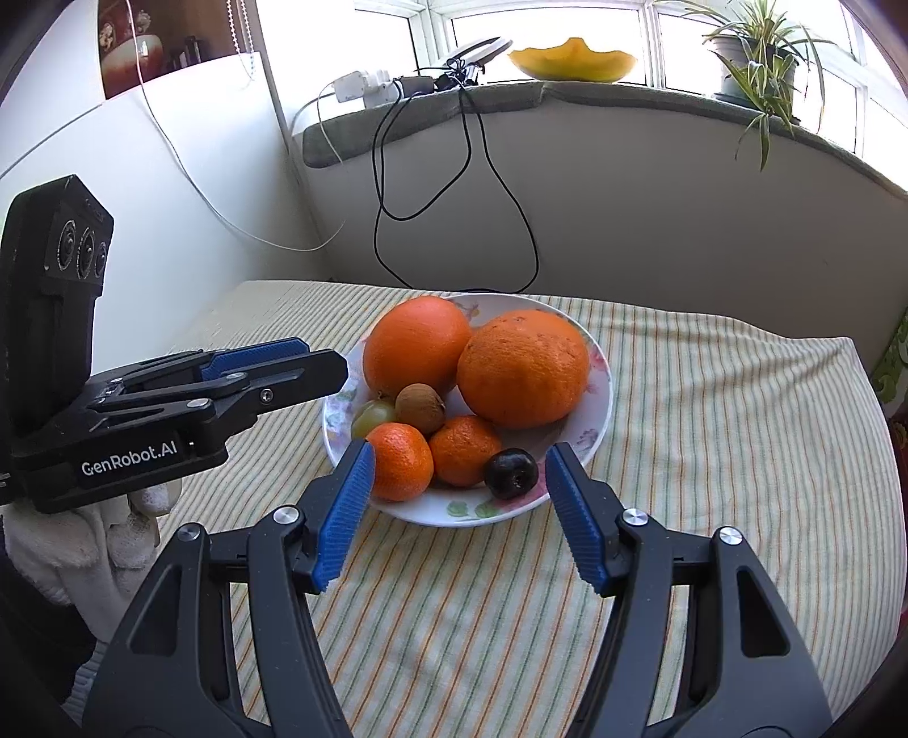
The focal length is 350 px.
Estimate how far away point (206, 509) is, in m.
0.20
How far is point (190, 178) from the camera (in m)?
0.36
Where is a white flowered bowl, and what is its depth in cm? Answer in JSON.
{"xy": [442, 506], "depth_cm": 16.1}
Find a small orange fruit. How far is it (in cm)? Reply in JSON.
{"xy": [404, 467], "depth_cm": 14.9}
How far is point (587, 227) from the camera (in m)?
0.44
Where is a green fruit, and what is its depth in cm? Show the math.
Location: (373, 413)
Endpoints: (350, 428), (393, 405)
Span in the image = √((393 - 350)² + (428 - 405)²) = 49 px
Physical span ≈ 2.8 cm
Depth = focal length · physical span / span in the image = 350 · 2.8 / 49 = 20.0 cm
